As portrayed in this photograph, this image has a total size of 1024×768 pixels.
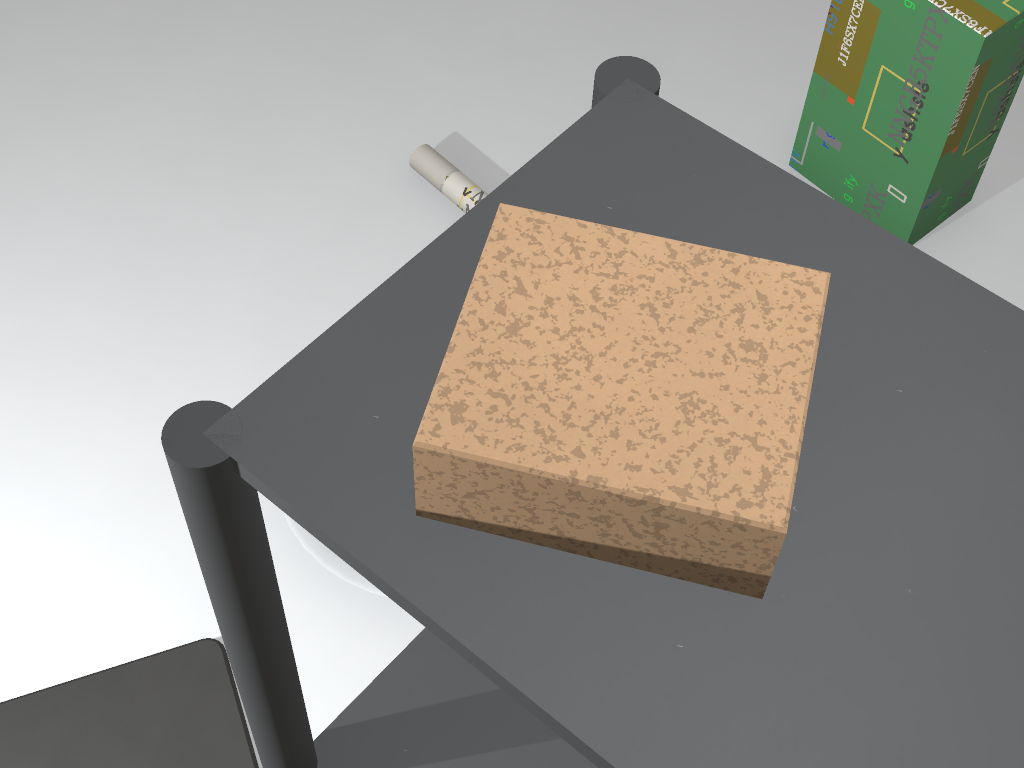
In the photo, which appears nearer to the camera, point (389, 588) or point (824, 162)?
point (389, 588)

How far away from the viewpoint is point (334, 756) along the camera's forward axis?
1.589 ft

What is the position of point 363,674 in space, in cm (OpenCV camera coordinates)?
(-7.5, 14.6, 72.3)

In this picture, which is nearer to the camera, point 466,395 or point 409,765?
point 466,395

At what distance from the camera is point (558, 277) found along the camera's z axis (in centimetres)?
31.0

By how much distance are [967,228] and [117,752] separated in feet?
1.95

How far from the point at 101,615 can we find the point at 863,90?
52.3 cm

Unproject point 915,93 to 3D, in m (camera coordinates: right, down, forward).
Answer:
(0.230, -0.166, 0.817)

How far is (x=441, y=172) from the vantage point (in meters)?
0.90

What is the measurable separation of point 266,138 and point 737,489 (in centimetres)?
71.5

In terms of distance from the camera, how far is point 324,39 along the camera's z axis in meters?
1.00

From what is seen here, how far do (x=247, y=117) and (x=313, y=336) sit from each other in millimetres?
191

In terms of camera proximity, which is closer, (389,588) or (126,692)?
(389,588)

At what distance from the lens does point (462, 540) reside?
305mm

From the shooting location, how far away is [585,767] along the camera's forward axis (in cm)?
48.4

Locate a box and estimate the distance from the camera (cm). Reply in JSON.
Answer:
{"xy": [624, 399], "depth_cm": 29.2}

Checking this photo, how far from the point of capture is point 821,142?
90.2cm

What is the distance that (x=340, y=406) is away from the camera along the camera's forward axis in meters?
0.32
